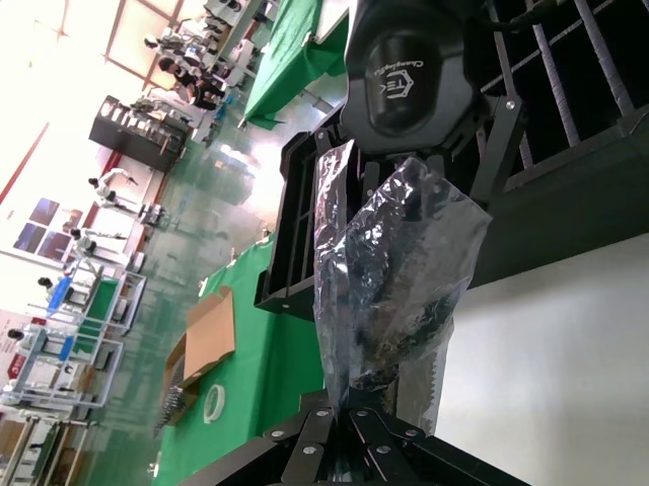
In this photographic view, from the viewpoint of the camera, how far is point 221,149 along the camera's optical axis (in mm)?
5564

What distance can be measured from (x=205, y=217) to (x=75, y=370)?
11.313 feet

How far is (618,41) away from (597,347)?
11.49 inches

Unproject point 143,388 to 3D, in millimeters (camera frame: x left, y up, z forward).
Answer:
(2017, -1667, 4468)

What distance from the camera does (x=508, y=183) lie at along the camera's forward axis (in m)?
0.327

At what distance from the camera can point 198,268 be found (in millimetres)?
4391

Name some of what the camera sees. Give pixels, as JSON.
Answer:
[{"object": "bag", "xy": [390, 278]}]

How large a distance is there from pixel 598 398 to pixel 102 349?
7020 millimetres

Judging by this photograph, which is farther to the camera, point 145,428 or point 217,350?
point 145,428

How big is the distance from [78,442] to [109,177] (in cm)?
448.0

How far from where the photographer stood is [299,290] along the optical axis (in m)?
0.540

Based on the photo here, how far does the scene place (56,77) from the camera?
718.7 centimetres

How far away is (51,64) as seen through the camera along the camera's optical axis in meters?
7.094

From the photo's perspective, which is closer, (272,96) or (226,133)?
(272,96)

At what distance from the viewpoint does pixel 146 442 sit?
3702mm

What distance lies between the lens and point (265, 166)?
3.776m

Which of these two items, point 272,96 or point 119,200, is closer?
point 272,96

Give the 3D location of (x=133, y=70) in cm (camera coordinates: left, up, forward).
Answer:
(355.6, 322.7, 744.0)
